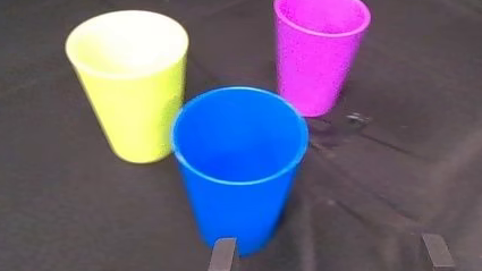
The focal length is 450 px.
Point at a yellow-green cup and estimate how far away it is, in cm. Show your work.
Location: (126, 56)
Endpoints: (92, 105), (185, 60)
Span in the image = √((185 − 92)² + (105 − 60)²) = 103 px
Real span ≈ 5.9 cm
Depth = focal length × real span ÷ span in the image = 450 × 5.9 ÷ 103 = 25.8 cm
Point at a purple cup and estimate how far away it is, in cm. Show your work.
Location: (322, 22)
Endpoints: (277, 51), (356, 51)
Span in the image = 356 − 277 = 79 px
Real span ≈ 5.4 cm
Depth = focal length × real span ÷ span in the image = 450 × 5.4 ÷ 79 = 30.8 cm
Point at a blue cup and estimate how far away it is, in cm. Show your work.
Location: (239, 136)
Endpoints: (201, 234), (258, 89)
Span in the image = √((258 − 201)² + (234 − 89)²) = 156 px
Real span ≈ 8.5 cm
Depth = focal length × real span ÷ span in the image = 450 × 8.5 ÷ 156 = 24.5 cm
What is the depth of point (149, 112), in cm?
25.4
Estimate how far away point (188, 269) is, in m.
0.244
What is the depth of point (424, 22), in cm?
46.3
